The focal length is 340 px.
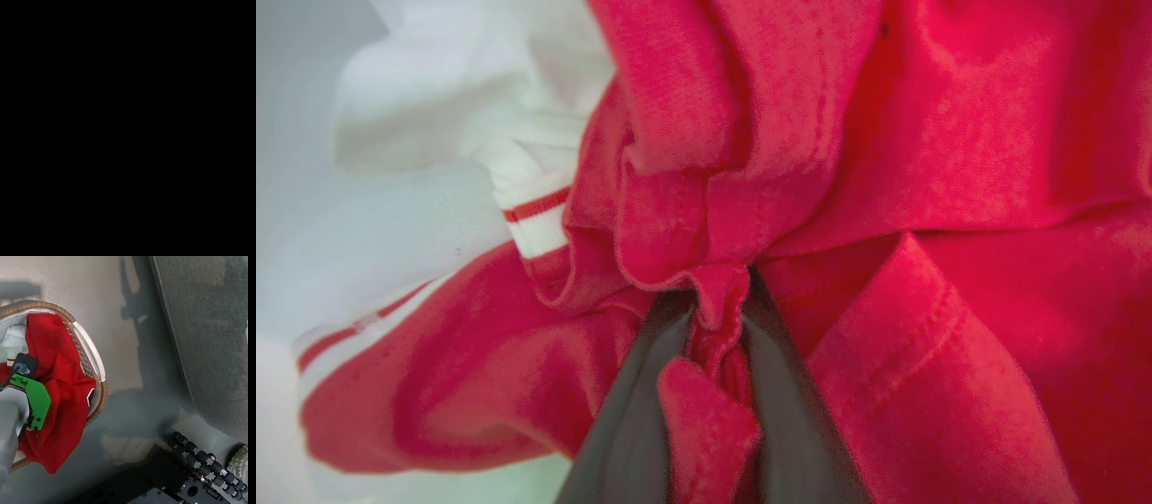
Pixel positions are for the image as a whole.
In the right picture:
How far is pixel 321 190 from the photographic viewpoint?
0.267ft

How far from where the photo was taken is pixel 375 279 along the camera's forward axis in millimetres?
89
